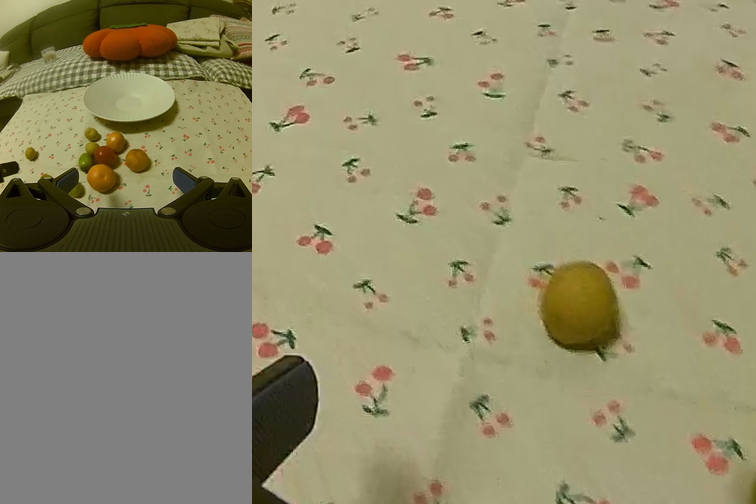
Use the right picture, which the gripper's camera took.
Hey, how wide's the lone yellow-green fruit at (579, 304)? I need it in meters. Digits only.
0.026
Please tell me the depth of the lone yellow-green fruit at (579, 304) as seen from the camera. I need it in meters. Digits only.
0.217
